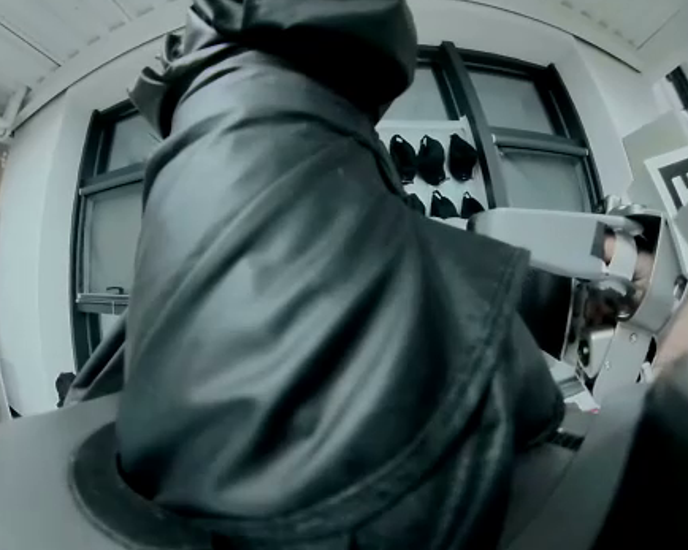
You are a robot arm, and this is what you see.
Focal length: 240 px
Using depth, how far is the point at (481,195) from the point at (121,222) in millimeters?
=> 2111 mm
What's the range from the camera to the point at (121,222) in millimeters?
=> 1066 mm
I want to know how far the point at (482,168) is from the camera. In millimeters, please.
=> 1150 mm
